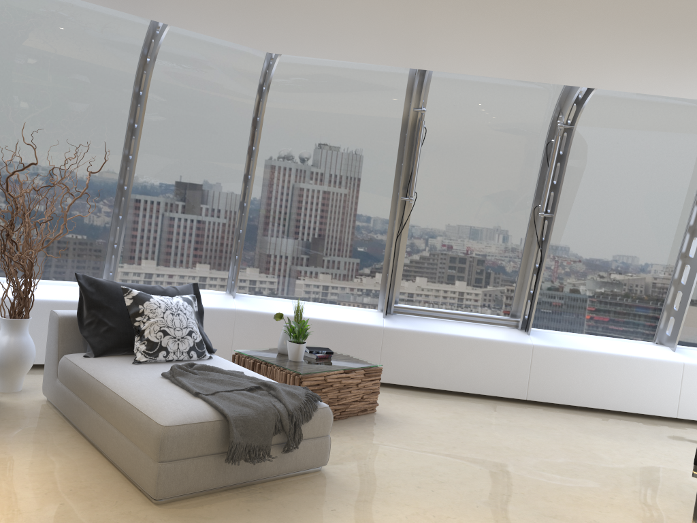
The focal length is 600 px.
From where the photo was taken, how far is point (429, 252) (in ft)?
21.3

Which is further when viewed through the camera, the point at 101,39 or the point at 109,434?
the point at 101,39

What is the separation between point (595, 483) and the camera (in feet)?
13.6

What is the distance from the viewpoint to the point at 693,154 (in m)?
6.03

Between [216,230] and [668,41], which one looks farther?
[216,230]

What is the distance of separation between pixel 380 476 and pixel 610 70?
3265mm

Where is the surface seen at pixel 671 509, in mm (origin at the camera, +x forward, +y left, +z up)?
(3831, -2050, -1574)

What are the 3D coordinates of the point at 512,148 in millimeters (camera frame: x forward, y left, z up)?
(6118, -1659, 1142)

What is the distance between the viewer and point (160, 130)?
577 centimetres

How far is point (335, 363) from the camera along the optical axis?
5.07 m

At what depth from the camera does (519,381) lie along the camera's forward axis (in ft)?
20.3

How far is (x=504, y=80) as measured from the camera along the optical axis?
18.7 ft

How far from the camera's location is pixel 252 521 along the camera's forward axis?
303 centimetres

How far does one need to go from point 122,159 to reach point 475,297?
153 inches

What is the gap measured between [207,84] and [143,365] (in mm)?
2937

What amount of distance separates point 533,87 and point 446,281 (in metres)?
2.17

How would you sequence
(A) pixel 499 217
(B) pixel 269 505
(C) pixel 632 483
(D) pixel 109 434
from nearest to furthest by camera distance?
(B) pixel 269 505 < (D) pixel 109 434 < (C) pixel 632 483 < (A) pixel 499 217

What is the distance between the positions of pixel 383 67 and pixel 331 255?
79.7 inches

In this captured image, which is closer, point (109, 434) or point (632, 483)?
point (109, 434)

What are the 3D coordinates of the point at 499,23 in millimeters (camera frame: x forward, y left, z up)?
(3737, -938, 1473)

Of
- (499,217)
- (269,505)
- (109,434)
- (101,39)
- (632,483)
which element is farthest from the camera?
(499,217)

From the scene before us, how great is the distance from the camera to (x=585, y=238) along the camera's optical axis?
6.36 metres

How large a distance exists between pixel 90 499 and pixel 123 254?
3.39 m
